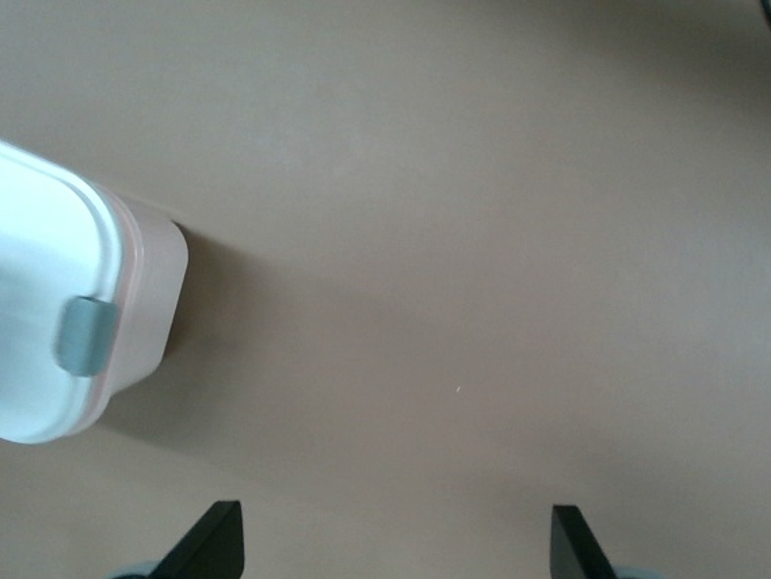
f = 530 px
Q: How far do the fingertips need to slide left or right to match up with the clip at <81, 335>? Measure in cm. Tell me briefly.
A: It's 29.3 cm to the left.
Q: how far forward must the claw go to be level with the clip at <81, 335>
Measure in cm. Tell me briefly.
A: 29.2 cm from the fingertips.
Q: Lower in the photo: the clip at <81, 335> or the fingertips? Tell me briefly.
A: In the photo, the fingertips appear lower than the clip at <81, 335>.
